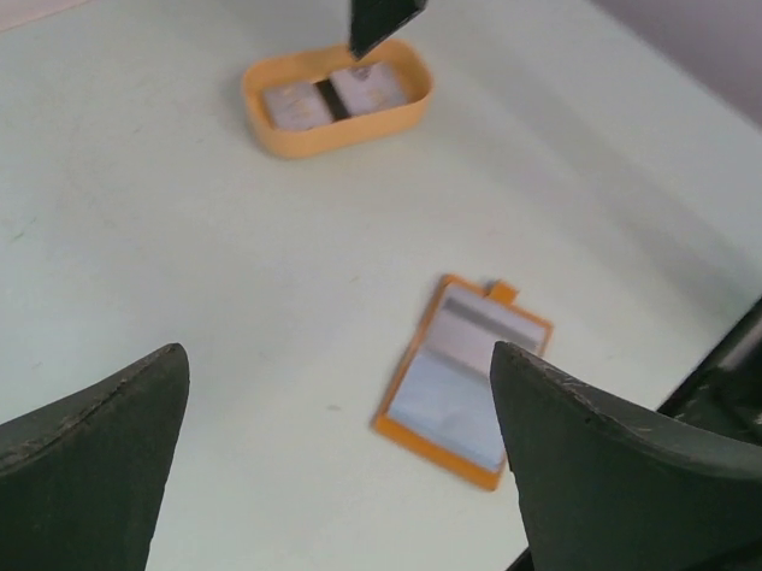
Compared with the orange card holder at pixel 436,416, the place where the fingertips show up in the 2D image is higher.
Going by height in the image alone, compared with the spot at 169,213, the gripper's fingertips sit lower.
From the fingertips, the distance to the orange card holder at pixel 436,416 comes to 28 centimetres.
